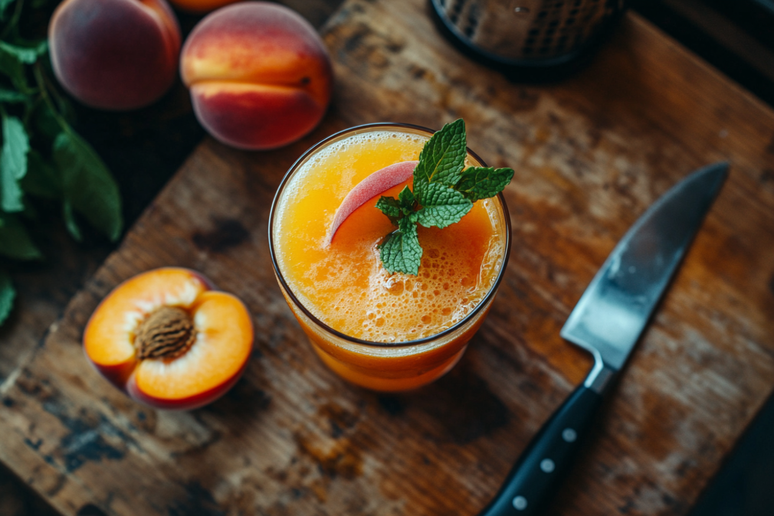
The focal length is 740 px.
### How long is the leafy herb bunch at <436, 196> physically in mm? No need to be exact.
55 mm

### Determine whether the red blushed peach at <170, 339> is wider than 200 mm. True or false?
false

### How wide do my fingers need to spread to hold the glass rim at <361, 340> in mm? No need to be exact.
82 mm

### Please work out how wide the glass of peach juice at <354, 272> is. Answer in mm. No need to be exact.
85 mm

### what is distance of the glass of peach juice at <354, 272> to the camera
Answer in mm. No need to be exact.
264 mm

